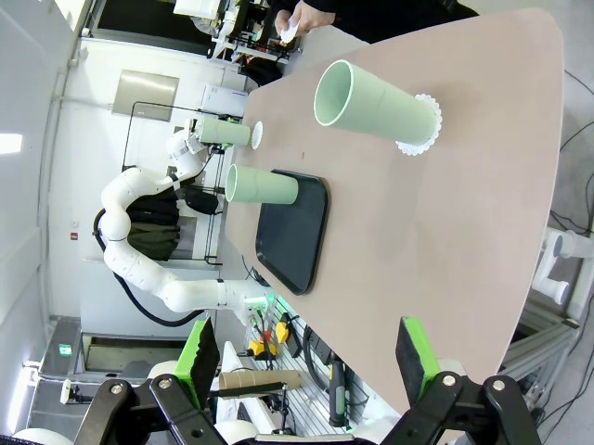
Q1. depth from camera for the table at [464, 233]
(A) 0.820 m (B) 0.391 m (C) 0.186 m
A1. (B) 0.391 m

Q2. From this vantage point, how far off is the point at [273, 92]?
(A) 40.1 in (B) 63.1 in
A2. (A) 40.1 in

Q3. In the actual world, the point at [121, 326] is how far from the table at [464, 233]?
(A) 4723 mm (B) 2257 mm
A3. (A) 4723 mm

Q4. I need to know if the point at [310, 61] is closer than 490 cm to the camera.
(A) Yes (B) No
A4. (A) Yes

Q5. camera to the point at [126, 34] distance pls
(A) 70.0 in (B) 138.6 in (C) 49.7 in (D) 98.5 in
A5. (B) 138.6 in

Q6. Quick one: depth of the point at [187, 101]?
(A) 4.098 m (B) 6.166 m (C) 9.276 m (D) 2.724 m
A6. (A) 4.098 m

